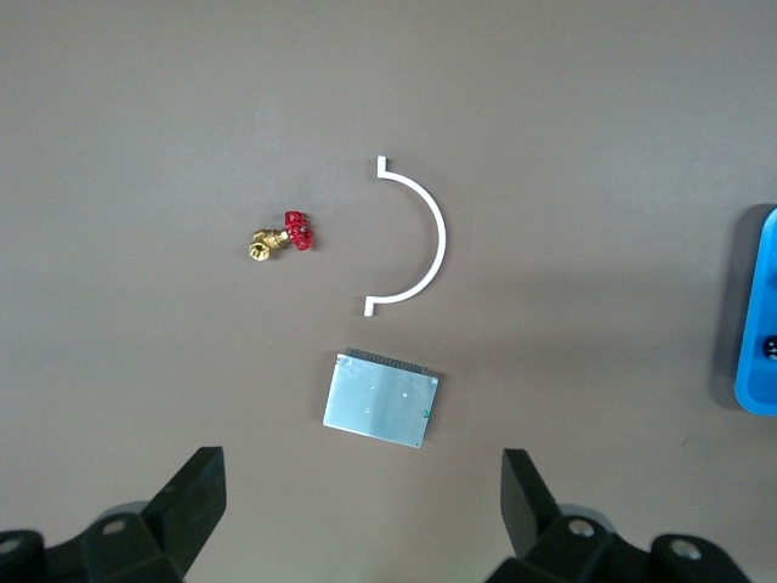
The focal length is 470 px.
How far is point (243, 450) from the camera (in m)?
0.657
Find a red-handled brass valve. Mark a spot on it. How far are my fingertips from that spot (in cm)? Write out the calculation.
Where the fingertips would meet: pixel (362, 474), depth ≈ 16.4 cm
Red-handled brass valve: pixel (298, 231), depth ≈ 56.5 cm
Ahead = object depth − fingertip depth = 56.5 − 16.4 = 40.1 cm
Right of the fingertips ≈ -10.3 cm
Down from the fingertips ≈ -14.1 cm
Straight-line distance = √(ahead² + right² + down²) = √(40.1² + (-10.3)² + (-14.1)²) = 43.7 cm
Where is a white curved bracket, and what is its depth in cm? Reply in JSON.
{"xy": [384, 173], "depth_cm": 57.2}
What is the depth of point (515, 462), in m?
0.139
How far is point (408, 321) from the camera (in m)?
0.617
